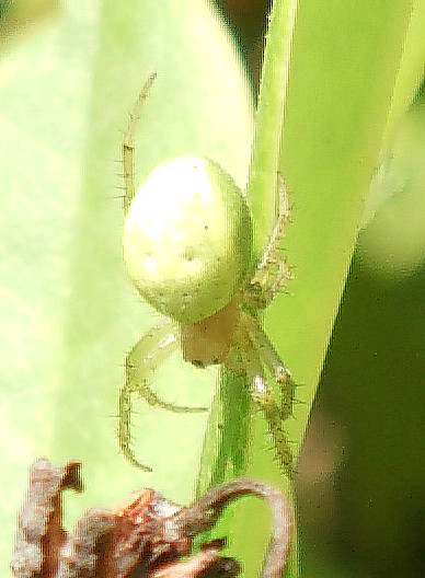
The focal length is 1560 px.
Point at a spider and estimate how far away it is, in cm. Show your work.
Pixel: (200, 285)
Endpoints: (154, 74), (289, 475)
Span in the image = √((289 - 154)² + (475 - 74)²) = 423 px
True span ≈ 1.3 cm
Depth = focal length · true span / span in the image = 1560 · 1.3 / 423 = 4.8 cm
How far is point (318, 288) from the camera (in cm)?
4.3
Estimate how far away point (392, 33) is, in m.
0.040
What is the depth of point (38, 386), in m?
0.050
